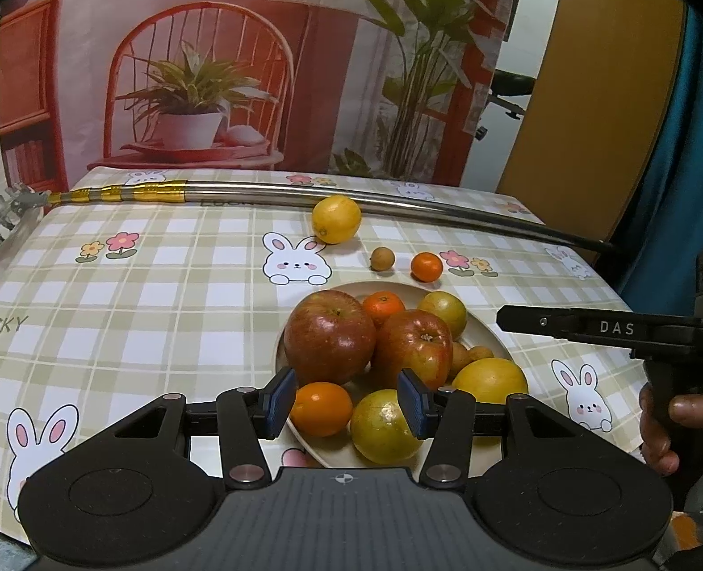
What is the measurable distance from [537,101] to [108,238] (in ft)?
2.829

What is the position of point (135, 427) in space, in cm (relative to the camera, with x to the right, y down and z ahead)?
(-5.8, 3.8, 7.0)

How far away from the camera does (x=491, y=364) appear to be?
216mm

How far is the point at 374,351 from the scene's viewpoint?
22.4cm

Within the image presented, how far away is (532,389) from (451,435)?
25.2 centimetres

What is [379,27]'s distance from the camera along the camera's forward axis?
1.864 feet

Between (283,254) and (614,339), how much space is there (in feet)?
1.031

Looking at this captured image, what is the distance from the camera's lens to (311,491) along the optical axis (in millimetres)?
55

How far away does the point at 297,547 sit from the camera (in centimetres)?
3.9

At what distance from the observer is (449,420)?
8.3 centimetres

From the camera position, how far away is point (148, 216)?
14.36 inches

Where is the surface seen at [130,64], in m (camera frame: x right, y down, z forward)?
(-0.449, -0.460, 0.453)

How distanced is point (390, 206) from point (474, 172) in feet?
2.886

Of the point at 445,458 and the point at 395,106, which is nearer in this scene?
the point at 445,458

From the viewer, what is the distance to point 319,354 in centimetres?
19.8

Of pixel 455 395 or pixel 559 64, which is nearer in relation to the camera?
pixel 455 395

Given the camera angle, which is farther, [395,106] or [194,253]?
[395,106]
